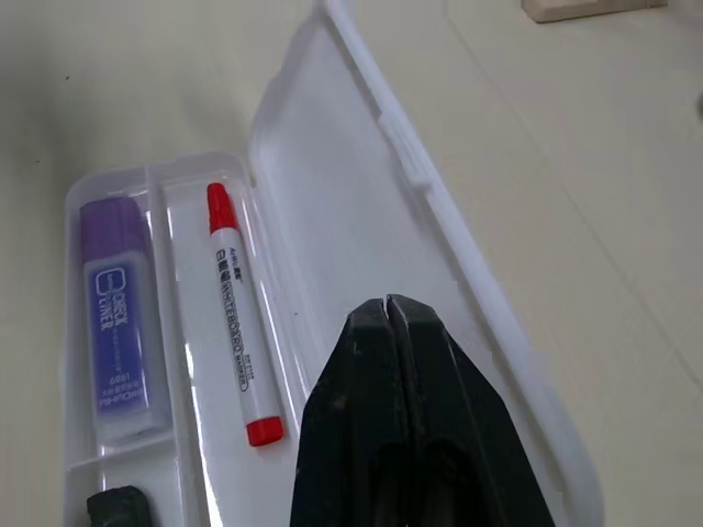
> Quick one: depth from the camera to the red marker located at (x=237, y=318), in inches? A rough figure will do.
About 7 in.
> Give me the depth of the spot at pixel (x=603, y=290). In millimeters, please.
About 221 mm.
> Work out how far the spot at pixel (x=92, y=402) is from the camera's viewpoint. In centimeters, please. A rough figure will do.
About 17 cm.
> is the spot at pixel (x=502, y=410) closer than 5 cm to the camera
No.
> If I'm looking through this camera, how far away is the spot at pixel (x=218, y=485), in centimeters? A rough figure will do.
About 16 cm.
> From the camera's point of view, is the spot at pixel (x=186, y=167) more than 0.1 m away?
Yes.
